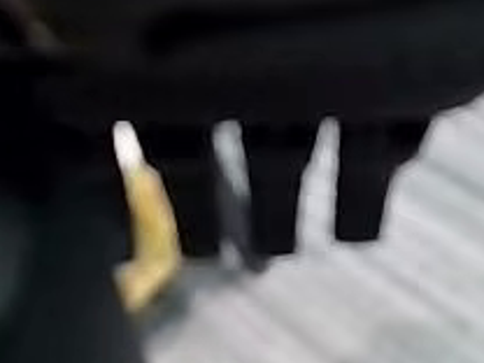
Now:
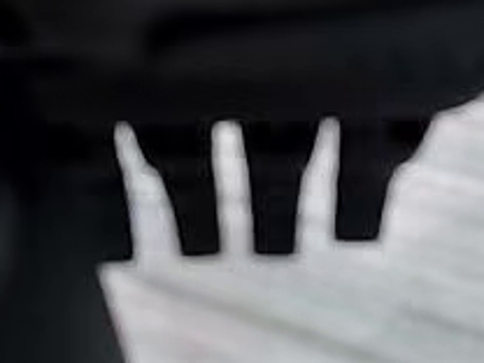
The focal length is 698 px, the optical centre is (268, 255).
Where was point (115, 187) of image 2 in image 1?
on the gripper
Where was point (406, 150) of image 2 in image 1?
on the gripper
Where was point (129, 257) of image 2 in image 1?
on the gripper
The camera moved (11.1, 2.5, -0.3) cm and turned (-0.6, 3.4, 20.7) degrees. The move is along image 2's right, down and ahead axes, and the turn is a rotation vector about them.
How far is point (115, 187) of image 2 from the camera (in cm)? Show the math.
Same point in image 1: it moves with the camera, so can't triangulate
Depth ≈ 7.7 cm
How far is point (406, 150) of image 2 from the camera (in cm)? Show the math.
Same point in image 1: it moves with the camera, so can't triangulate
Depth ≈ 11.7 cm
